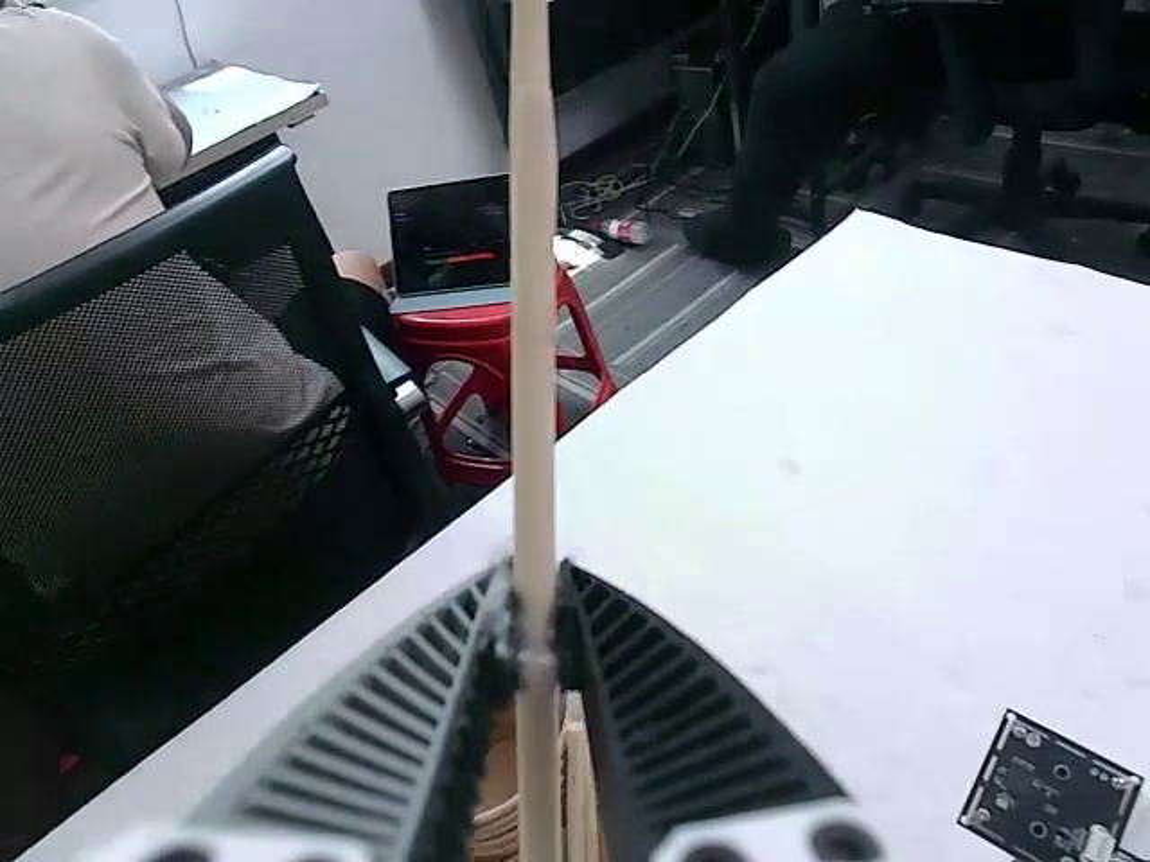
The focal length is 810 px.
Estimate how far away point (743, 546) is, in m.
0.527
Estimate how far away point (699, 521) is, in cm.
55.1
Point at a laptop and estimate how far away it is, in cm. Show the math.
Position in the image: (450, 225)
Edges: (448, 184), (453, 307)
Size in the image = √((453 − 448)² + (307 − 184)²) = 123 px
Actual size ≈ 24.0 cm
Distance from the camera = focal length × actual size / size in the image = 810 × 24.0 / 123 = 158.0 cm
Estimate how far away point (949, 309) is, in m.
0.655
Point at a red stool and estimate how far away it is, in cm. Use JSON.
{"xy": [473, 336], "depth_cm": 143.7}
